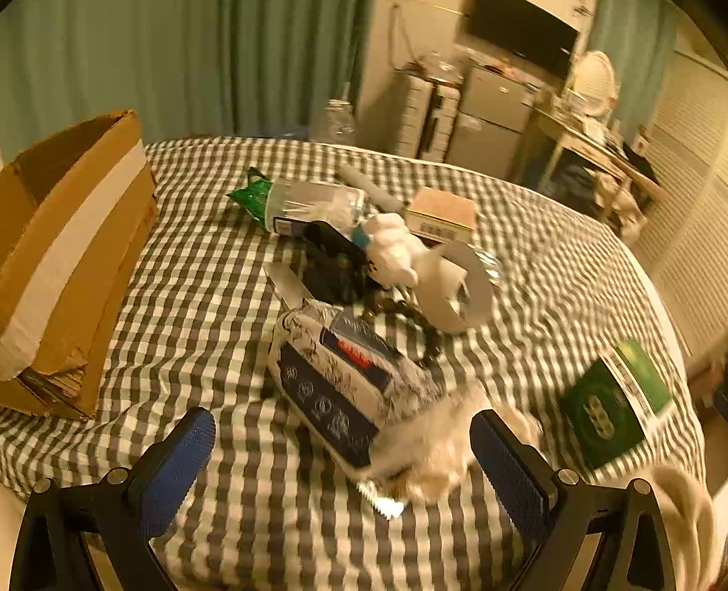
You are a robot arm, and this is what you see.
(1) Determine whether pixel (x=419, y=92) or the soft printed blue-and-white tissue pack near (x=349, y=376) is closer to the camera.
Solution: The closer one is the soft printed blue-and-white tissue pack near (x=349, y=376).
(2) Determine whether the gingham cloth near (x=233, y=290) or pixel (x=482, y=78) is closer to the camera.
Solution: The closer one is the gingham cloth near (x=233, y=290).
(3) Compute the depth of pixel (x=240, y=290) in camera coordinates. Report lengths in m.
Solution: Its depth is about 0.274 m.
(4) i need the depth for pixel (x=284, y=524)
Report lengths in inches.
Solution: It's roughly 6.0 in from the lens.
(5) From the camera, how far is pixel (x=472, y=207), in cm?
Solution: I'd estimate 34.8 cm.
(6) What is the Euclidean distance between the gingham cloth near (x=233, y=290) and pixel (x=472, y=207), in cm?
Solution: Around 28.1 cm, point to point.
